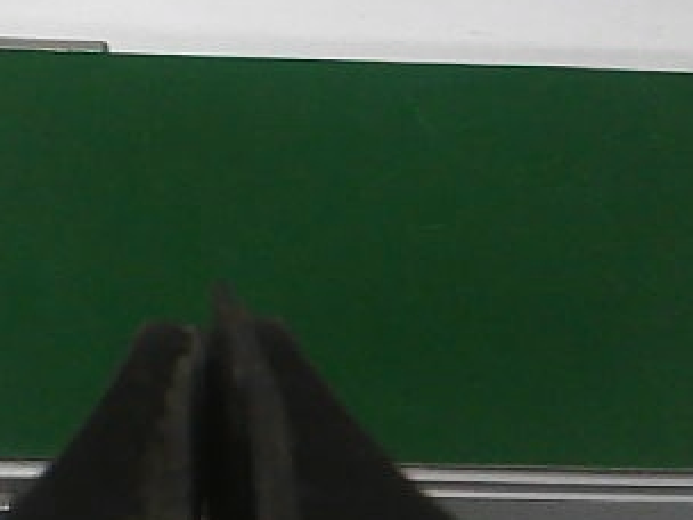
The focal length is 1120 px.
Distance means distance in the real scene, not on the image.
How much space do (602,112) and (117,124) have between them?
0.560 feet

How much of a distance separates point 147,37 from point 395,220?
0.17m

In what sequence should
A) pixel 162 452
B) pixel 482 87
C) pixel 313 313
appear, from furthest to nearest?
1. pixel 482 87
2. pixel 313 313
3. pixel 162 452

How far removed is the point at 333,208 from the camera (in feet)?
1.21

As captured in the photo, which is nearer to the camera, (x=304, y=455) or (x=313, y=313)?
(x=304, y=455)

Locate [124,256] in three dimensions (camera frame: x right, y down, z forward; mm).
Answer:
(-69, -1, 346)

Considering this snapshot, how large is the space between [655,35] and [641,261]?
192 millimetres

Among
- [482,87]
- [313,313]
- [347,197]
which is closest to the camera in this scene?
[313,313]

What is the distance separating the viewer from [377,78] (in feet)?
1.31

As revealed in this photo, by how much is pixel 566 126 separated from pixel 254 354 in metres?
0.32

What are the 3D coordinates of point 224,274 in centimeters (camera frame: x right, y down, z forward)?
(-3.8, 0.5, 34.9)

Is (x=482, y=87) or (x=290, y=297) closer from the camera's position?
(x=290, y=297)

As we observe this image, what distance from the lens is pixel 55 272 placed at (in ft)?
1.11

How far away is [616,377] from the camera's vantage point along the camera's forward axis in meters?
0.35

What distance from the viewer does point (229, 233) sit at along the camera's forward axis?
0.36 meters

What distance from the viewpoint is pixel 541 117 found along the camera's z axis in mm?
404

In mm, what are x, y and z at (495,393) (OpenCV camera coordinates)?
(43, 38, 343)

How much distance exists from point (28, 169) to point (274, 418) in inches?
11.25

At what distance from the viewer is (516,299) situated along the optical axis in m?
0.36

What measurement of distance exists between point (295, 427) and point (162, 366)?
16 mm

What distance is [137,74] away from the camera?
0.38m

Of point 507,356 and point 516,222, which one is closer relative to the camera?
point 507,356

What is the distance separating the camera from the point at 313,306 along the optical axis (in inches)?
13.70
